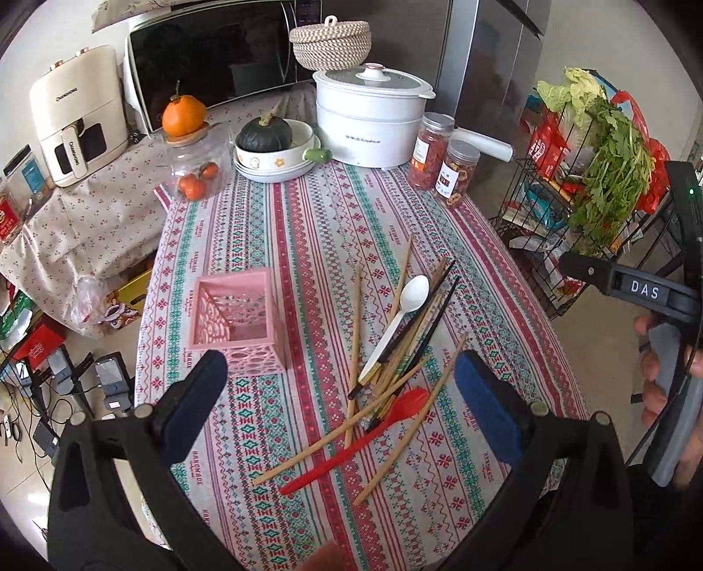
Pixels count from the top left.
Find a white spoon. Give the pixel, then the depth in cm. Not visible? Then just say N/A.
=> (x=404, y=307), 33.3 cm
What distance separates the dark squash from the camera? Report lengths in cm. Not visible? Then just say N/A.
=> 42.7
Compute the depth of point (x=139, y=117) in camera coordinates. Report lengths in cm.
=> 40.2
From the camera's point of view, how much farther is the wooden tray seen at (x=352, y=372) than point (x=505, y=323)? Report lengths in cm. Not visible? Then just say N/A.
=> N/A
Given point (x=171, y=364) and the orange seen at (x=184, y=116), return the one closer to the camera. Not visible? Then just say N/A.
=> point (x=171, y=364)
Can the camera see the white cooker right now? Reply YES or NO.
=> YES
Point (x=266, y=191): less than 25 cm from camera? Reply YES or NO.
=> NO
